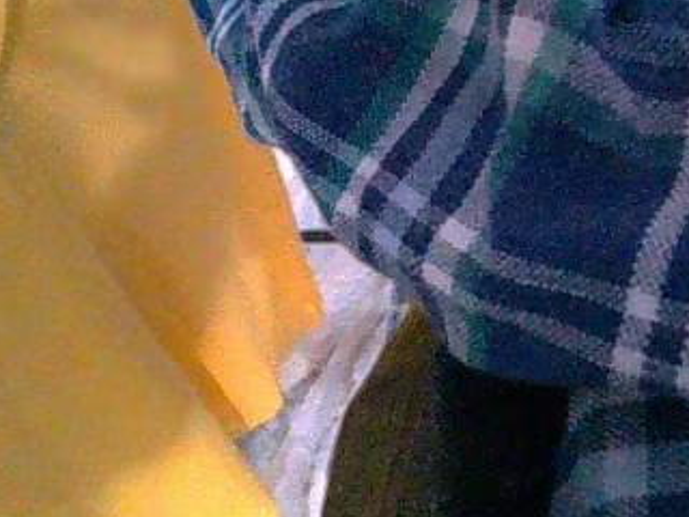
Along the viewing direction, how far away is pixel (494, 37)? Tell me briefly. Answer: From the lens, pixel (494, 37) is about 6.7 cm away.
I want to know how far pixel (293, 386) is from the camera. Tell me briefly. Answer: Pixel (293, 386) appears at a camera distance of 92.4 cm.
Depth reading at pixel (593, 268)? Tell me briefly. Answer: Pixel (593, 268) lies at roughly 6.0 cm from the camera.
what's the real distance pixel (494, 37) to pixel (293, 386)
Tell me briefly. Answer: Pixel (494, 37) and pixel (293, 386) sit about 87.2 cm from each other.
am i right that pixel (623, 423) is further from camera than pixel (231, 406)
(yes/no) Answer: No
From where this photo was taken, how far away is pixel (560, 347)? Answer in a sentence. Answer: The distance from the camera to pixel (560, 347) comes out to 6.1 cm.
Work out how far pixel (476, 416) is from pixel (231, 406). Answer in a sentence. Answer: The actual distance between pixel (476, 416) and pixel (231, 406) is close to 58.3 cm.
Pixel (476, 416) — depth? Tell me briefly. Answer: From the lens, pixel (476, 416) is about 6.5 cm away.
